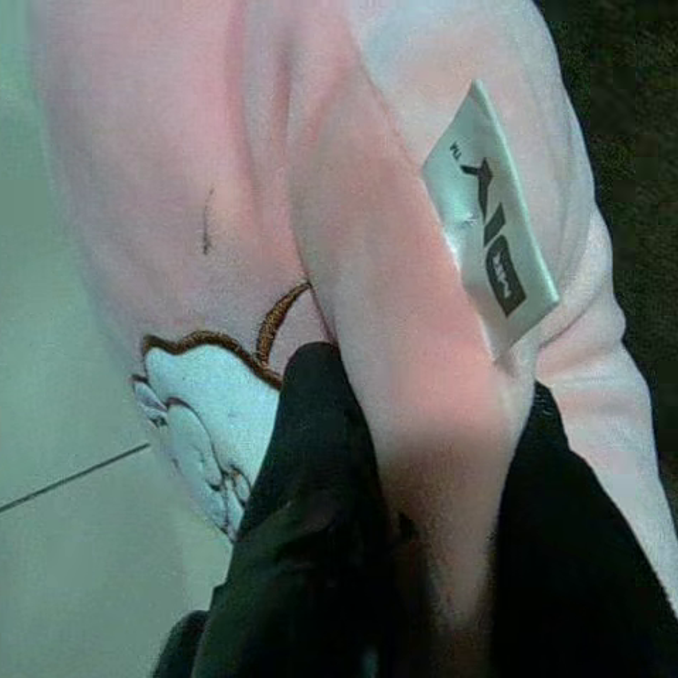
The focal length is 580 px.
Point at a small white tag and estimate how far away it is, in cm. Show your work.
Pixel: (469, 171)
Edge pixels: (451, 122), (526, 331)
Apparent span = √((526 − 451)² + (331 − 122)²) = 222 px
Actual span ≈ 2.4 cm
Depth = focal length × actual span / apparent span = 580 × 2.4 / 222 = 6.3 cm
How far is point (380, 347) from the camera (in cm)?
6.5
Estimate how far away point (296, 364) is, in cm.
7.8
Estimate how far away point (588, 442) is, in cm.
11.4
